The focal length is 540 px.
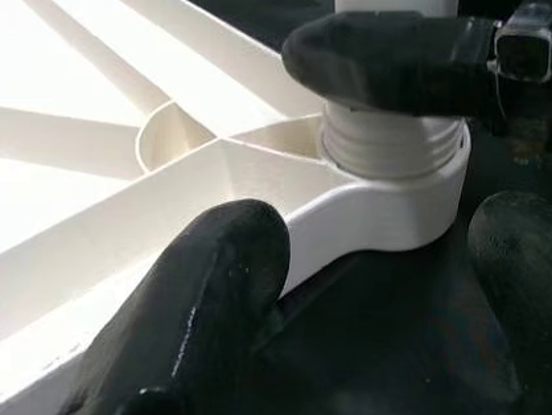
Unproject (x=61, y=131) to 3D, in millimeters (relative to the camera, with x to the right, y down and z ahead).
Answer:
(-55, -20, 145)

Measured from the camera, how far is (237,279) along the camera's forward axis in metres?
0.074

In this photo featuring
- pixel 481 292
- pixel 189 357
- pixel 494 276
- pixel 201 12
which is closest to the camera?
pixel 189 357

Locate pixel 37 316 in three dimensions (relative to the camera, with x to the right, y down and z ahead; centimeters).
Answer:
(-4.8, 2.2, 11.6)

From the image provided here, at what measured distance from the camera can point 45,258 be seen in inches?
4.31

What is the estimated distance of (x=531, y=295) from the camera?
0.070m

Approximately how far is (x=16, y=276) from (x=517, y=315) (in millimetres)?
90

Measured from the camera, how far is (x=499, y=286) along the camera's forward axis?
8.1 centimetres

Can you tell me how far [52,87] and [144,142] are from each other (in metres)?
0.080

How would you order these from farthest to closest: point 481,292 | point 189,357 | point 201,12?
point 201,12, point 481,292, point 189,357

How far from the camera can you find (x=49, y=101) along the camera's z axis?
18.3 centimetres

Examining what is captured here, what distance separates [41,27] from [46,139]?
0.325 ft

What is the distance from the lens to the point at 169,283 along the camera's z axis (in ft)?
0.222

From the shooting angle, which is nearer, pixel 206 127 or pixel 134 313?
pixel 134 313

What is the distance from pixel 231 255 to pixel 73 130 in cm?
8.5

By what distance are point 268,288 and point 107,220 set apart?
0.132 feet

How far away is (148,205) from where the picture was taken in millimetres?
119

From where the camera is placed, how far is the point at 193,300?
2.55 inches

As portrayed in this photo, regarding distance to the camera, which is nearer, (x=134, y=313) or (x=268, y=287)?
(x=134, y=313)

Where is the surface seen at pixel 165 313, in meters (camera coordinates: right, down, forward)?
(-0.012, 0.012, 0.063)

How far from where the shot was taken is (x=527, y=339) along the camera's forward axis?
71 millimetres

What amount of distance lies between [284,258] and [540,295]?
5.2 centimetres

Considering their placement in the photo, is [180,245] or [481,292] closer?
[180,245]
